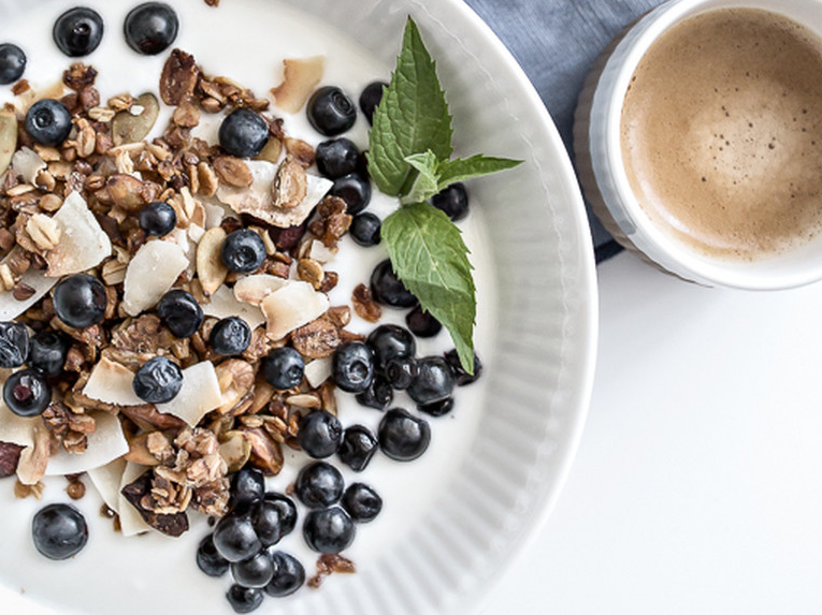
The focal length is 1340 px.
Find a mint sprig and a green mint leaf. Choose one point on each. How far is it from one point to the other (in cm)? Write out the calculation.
Mint sprig: pixel (420, 178), depth ≈ 31.8 cm
Green mint leaf: pixel (408, 118), depth ≈ 32.0 cm
Gap in the image plane ≈ 1.5 cm
Depth gap = 32.0 - 31.8 = 0.2 cm
Straight-line distance = sqrt(gap in the image plane^2 + depth gap^2) = sqrt(1.5^2 + 0.2^2) = 1.5 cm
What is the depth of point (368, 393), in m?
0.328
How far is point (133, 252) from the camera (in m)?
0.316
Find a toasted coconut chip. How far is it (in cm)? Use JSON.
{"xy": [264, 198], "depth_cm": 32.1}
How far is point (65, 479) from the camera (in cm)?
32.5
